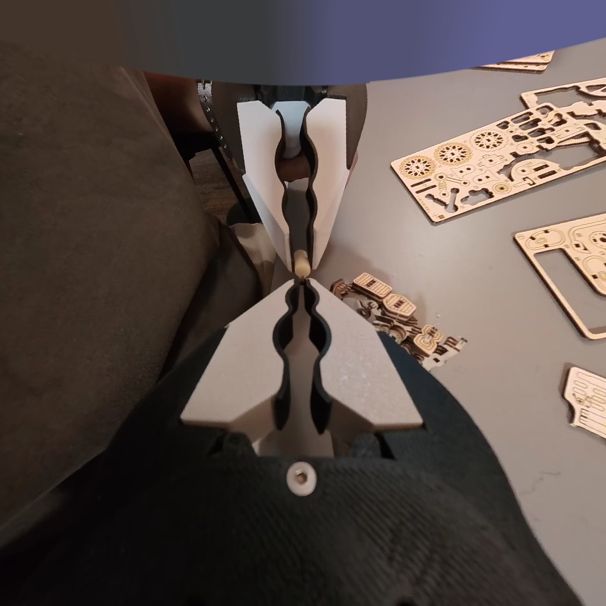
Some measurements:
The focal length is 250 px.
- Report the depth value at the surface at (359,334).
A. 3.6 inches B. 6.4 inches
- A. 3.6 inches
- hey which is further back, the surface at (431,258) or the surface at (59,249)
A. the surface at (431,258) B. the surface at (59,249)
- A. the surface at (431,258)
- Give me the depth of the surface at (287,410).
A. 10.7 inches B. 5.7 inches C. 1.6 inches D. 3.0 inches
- D. 3.0 inches
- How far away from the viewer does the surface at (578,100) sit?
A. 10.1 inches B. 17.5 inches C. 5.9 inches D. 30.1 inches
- A. 10.1 inches
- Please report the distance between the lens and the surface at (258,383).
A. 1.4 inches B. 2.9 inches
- B. 2.9 inches
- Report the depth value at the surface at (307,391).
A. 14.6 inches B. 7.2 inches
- B. 7.2 inches
